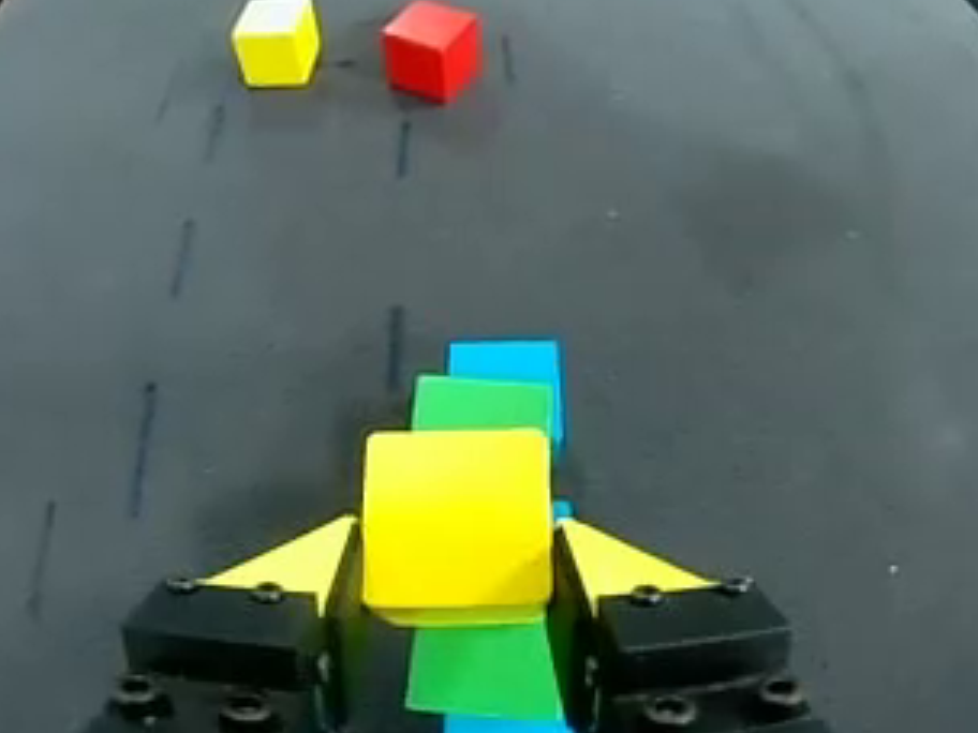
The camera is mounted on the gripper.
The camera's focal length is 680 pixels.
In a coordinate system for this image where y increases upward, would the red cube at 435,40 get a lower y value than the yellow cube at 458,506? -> no
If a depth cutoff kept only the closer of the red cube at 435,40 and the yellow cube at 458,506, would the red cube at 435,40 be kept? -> no
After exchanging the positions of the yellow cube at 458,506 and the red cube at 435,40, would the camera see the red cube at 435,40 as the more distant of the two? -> no
